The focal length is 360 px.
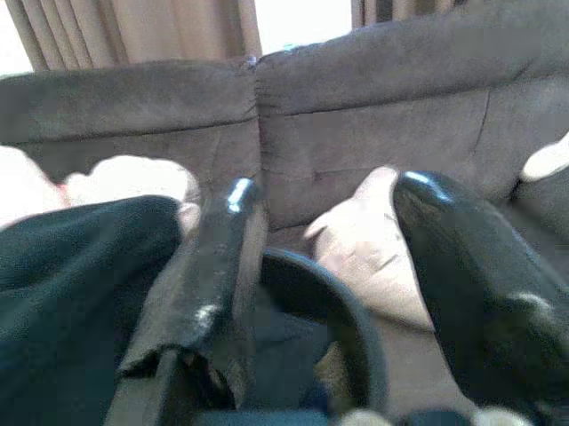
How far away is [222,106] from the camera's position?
1003mm

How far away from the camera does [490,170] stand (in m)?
0.910

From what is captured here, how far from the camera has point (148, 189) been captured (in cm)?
81.9

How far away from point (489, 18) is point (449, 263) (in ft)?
3.552

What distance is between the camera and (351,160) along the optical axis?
3.084ft

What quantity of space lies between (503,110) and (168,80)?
2.939 feet

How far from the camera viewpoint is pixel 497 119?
0.909 m

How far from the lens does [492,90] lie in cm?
92.0

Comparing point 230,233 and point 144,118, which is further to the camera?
point 144,118

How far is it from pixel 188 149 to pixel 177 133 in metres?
0.059

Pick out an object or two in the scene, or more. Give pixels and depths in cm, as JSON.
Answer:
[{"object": "clothes", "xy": [72, 292], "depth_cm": 12.1}]

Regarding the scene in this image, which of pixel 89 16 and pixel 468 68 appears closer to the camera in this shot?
pixel 468 68

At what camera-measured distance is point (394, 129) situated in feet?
3.066

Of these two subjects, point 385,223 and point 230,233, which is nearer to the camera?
point 230,233

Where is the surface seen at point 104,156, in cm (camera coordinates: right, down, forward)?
(-52.2, -15.1, 103.2)

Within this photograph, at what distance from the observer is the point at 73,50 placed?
127.0cm

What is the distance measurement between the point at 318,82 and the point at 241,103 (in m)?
0.220

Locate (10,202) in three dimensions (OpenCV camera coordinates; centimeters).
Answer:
(-59.2, -1.3, 76.8)
